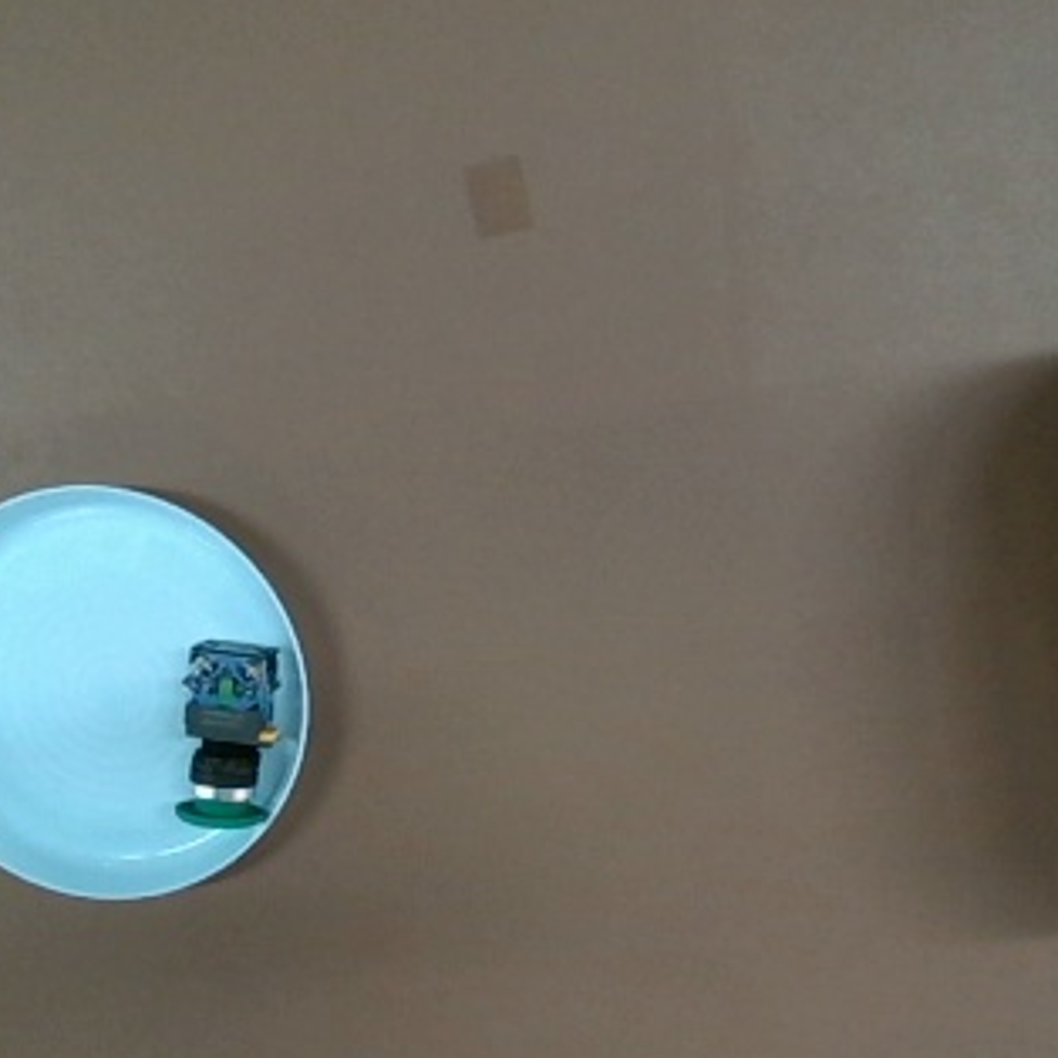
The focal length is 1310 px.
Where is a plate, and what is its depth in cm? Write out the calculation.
Location: (28, 702)
Edge pixels: (99, 486), (99, 897)
Size in pixels = 897 - 486 = 411 px
Actual size ≈ 18.4 cm
Depth = focal length · actual size / size in pixels = 1310 · 18.4 / 411 = 58.6 cm
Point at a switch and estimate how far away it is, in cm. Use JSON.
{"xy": [234, 736], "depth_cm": 55.4}
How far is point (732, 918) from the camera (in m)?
0.59
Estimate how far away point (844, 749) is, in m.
0.58
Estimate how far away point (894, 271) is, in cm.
53.8
